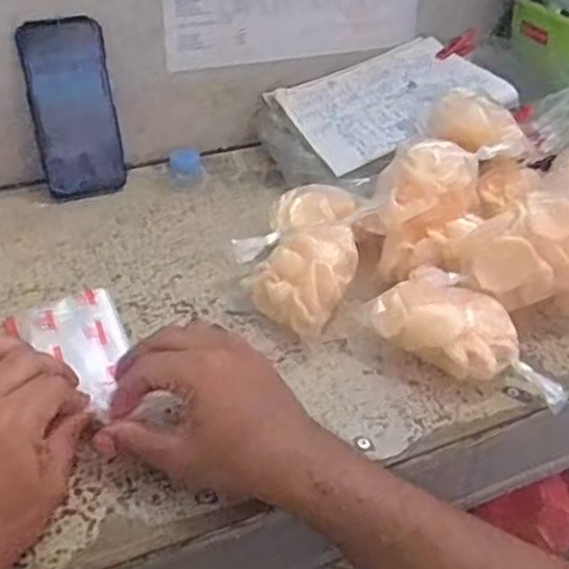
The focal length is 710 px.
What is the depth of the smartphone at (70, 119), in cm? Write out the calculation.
Edge pixels: (54, 18), (88, 197)
Physical size parallel to the image plane: about 17.1 cm
Size in pixels = sqrt((88 - 54)^2 + (197 - 18)^2) = 182 px
Distance = focal length * physical size / size in pixels = 710 * 17.1 / 182 = 66.7 cm
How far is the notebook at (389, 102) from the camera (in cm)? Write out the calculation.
Edge pixels: (270, 156), (496, 74)
Physical size parallel to the image plane: about 24.7 cm
Size in pixels = sqrt((496 - 270)^2 + (156 - 74)^2) = 240 px
Distance = focal length * physical size / size in pixels = 710 * 24.7 / 240 = 73.1 cm
